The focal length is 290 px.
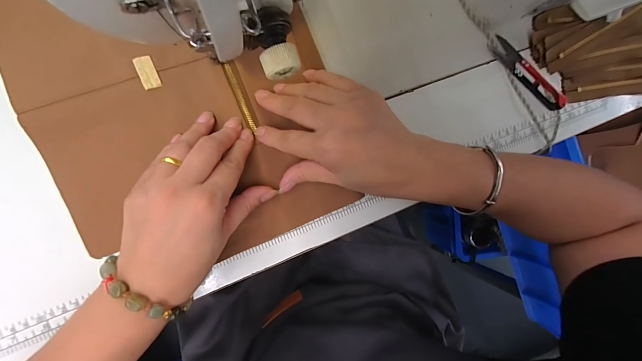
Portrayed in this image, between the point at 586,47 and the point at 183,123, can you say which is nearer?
the point at 183,123

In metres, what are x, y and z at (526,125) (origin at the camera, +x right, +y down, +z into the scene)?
(0.226, -0.061, 0.314)

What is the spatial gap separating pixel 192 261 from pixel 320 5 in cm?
25.4

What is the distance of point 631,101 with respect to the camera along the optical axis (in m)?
0.326

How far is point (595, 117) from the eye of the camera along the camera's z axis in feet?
1.046

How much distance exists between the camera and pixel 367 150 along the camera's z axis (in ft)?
0.694

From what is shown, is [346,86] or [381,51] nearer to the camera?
[346,86]

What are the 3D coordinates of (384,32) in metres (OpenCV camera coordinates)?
(0.065, -0.150, 0.289)

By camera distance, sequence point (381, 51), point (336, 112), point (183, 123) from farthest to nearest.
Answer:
point (381, 51) > point (183, 123) > point (336, 112)

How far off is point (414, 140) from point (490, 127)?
0.449 feet

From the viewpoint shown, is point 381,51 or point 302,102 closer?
point 302,102

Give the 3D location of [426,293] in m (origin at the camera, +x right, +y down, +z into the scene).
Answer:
(0.172, 0.183, 0.465)

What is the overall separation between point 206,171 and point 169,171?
2.6 cm

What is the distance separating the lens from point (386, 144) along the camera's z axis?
21.9cm

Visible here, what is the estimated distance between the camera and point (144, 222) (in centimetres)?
20.2

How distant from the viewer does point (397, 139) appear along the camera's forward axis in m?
0.224

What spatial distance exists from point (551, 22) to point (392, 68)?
0.186m

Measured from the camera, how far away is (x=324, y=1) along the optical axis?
0.273 meters

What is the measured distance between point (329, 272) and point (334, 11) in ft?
1.173

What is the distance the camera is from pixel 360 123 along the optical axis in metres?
0.212

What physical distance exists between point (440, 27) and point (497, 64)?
7.4 centimetres

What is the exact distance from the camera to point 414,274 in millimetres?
458

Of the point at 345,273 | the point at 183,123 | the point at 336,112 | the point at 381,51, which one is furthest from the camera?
the point at 345,273
